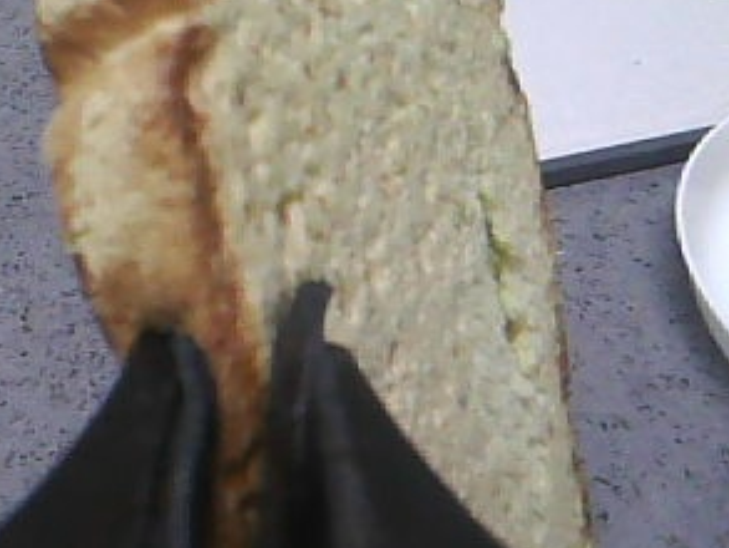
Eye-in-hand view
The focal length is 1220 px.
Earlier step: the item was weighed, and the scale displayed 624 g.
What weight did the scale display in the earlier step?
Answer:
624 g
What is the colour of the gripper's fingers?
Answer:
The gripper's fingers are black.
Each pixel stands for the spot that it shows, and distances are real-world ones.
Please compute the straight-line distance between the spot at <648, 73> and the spot at <334, 479>.
Answer:
35.8 cm.
camera to the spot at <702, 496> distance pls
Answer:
29.8 cm.
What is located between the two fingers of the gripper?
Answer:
The browned crust of the bread.
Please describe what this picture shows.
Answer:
A black two-fingered gripper is positioned at a piece of food with a browned crust above a speckled grey surface, with parts of white objects visible at the right.
How far apart, point to point, are the spot at <720, 307> and the bread seen at <312, 180>?
Answer:
23.3 cm.
